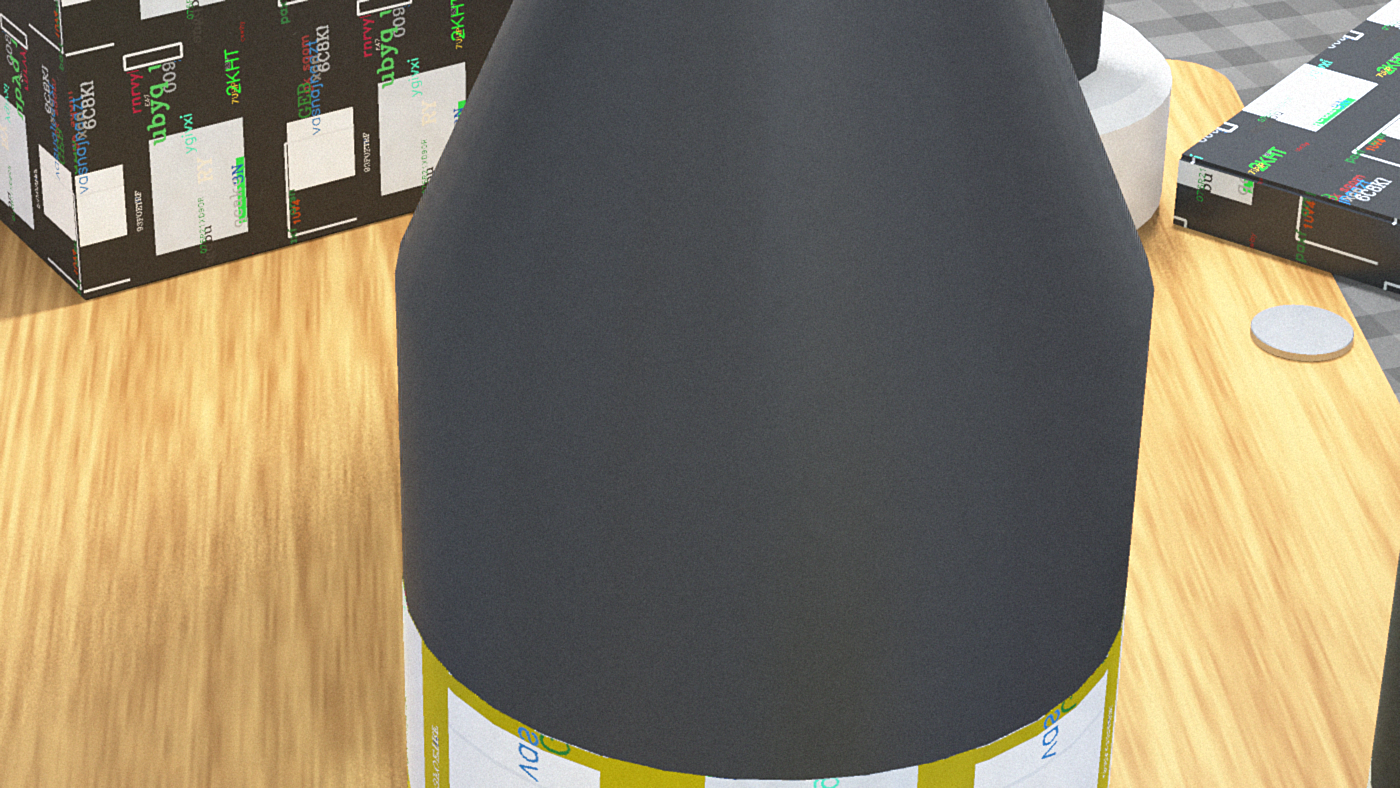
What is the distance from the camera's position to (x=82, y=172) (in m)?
0.72

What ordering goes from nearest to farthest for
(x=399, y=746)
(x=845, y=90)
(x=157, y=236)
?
(x=845, y=90) → (x=399, y=746) → (x=157, y=236)

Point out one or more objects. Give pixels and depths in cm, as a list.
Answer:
- coin (1301, 333): 73.2 cm

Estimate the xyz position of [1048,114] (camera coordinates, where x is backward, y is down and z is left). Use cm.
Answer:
(-33.5, -2.6, -3.3)

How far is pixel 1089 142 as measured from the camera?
0.34m

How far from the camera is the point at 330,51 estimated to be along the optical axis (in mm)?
745

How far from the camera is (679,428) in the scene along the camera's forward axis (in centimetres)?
32.5

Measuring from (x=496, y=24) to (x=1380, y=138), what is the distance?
7.67 inches

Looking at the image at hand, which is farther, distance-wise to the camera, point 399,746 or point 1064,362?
point 399,746

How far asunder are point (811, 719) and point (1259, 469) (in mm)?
363

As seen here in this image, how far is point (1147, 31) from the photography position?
86.9 cm

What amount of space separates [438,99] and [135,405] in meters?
0.11

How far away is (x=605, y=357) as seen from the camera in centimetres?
32.7

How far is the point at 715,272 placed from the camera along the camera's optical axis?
32.3 cm

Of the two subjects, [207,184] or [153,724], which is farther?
[207,184]

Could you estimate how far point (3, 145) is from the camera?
754mm

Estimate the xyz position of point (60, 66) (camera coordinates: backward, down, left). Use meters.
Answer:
(-0.714, -0.066, 0.128)

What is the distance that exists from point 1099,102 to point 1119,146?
1.0 centimetres
